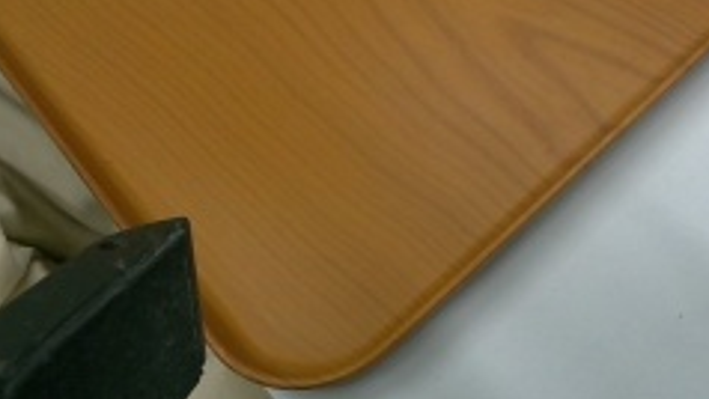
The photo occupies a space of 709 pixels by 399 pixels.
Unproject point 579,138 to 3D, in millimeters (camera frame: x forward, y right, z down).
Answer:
(202, 73, -20)

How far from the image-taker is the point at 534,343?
0.180 m

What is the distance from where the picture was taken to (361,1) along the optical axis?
249mm

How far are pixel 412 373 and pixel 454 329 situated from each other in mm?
17

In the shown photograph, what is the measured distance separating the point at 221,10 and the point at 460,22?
94mm

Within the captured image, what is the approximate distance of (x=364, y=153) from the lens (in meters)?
0.218

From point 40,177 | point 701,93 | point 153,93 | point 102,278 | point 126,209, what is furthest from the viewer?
point 40,177

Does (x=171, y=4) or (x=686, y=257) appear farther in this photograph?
(x=171, y=4)

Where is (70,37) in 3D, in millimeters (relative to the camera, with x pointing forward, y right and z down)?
(275, -110, -64)

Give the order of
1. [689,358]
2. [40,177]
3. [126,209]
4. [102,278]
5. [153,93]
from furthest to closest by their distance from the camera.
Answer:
[40,177] → [153,93] → [126,209] → [689,358] → [102,278]

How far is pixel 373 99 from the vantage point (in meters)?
0.227

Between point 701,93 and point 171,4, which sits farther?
point 171,4

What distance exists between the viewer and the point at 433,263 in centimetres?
19.5

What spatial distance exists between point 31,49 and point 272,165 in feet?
0.400

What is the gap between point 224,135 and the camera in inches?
9.23

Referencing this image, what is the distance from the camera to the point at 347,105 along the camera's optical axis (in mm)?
229

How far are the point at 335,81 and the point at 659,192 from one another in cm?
11.7

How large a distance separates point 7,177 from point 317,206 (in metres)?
0.202

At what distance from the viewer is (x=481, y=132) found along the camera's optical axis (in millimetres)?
211

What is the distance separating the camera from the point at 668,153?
19.5cm

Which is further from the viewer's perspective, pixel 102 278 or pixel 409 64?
pixel 409 64

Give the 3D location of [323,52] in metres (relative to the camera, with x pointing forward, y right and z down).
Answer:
(0.242, -0.010, -0.054)

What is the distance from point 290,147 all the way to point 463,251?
0.071 m
